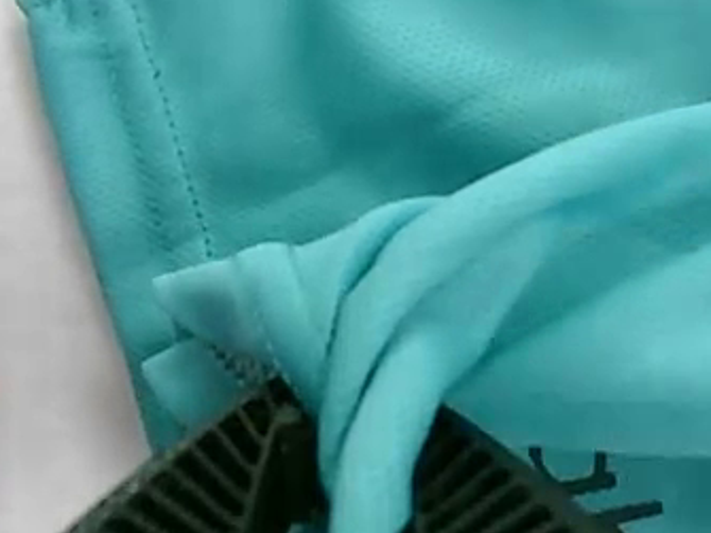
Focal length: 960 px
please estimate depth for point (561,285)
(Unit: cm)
About 13.5 cm.
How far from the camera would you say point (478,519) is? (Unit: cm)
About 10.0 cm.
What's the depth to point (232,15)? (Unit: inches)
About 6.5 in.
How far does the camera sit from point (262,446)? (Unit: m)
About 0.113 m.
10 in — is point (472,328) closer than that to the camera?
Yes.
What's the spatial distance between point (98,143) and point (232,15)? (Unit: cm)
About 3.1 cm.
